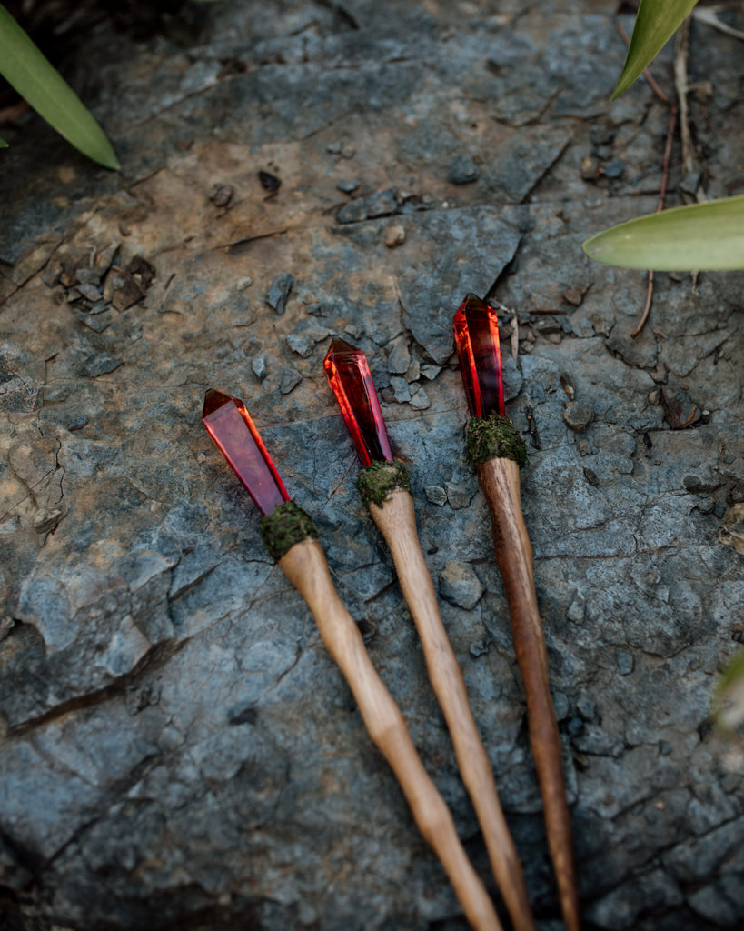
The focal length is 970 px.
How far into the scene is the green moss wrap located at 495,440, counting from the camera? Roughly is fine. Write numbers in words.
Two hundred seventy-eight millimetres.
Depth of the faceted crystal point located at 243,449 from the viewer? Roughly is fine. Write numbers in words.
Two hundred seventy-five millimetres.
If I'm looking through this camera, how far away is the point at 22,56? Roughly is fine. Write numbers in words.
Three hundred twelve millimetres.
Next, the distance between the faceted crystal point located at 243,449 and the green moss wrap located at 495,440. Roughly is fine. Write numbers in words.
Seventy-two millimetres.
